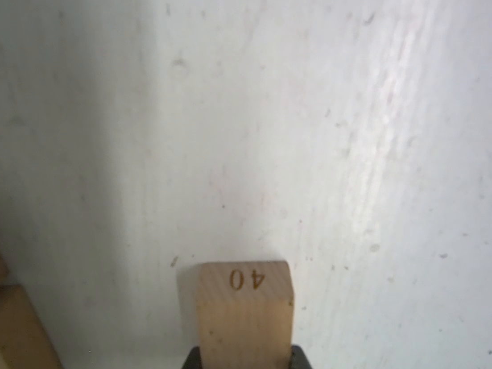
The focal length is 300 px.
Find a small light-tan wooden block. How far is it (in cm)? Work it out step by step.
Location: (245, 294)
Opposite edges: (202, 362), (288, 362)
Apparent size = 288 − 202 = 86 px
Actual size ≈ 2.3 cm
Distance = focal length × actual size ÷ apparent size = 300 × 2.3 ÷ 86 = 8.0 cm
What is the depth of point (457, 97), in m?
0.063
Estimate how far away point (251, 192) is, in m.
0.072
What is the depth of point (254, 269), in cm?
7.8
